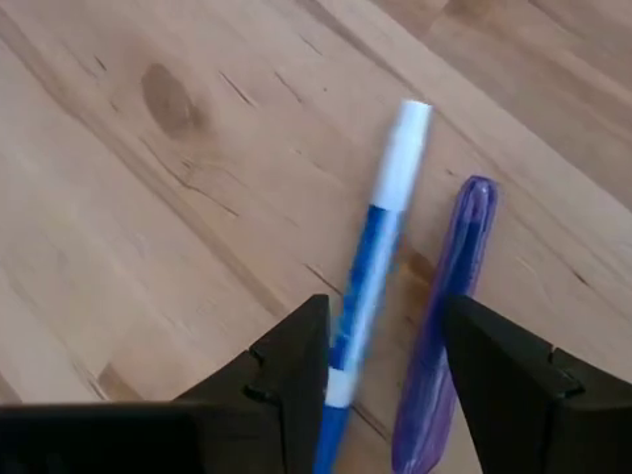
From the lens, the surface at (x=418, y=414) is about 4.6 in away.
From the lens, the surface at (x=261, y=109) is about 5.5 in away.
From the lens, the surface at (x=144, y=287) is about 6.6 in away.
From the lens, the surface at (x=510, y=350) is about 2.8 in away.
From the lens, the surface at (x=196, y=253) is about 6.1 in away.
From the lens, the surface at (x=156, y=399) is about 6.7 in away.
